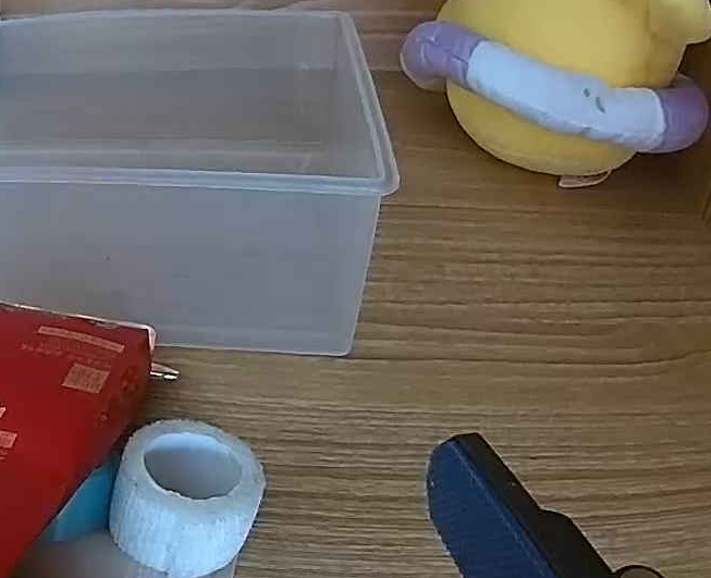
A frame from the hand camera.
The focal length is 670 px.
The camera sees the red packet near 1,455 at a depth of 141 millimetres.
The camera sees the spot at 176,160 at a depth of 331 millimetres.
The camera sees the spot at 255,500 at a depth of 164 millimetres.
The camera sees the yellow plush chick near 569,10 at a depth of 266 millimetres.
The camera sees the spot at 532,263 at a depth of 293 millimetres.
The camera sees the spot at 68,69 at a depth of 309 millimetres.
